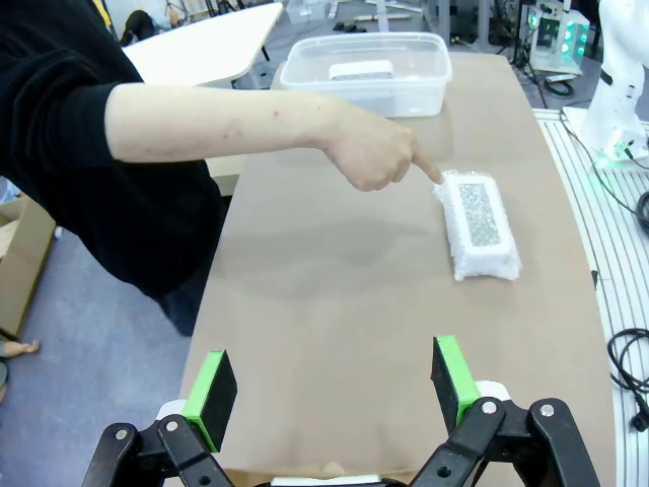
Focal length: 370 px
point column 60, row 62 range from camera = 32 cm
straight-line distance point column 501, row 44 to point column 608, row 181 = 193 cm
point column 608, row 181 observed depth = 70 cm
